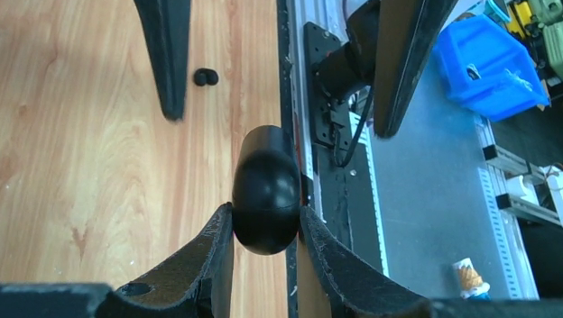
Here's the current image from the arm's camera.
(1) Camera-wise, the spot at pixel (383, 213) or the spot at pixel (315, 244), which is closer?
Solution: the spot at pixel (315, 244)
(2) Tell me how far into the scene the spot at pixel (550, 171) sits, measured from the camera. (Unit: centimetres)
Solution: 95.2cm
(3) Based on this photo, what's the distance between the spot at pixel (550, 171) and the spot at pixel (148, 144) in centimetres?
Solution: 97.7cm
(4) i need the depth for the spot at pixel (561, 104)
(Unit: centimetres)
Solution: 500.1cm
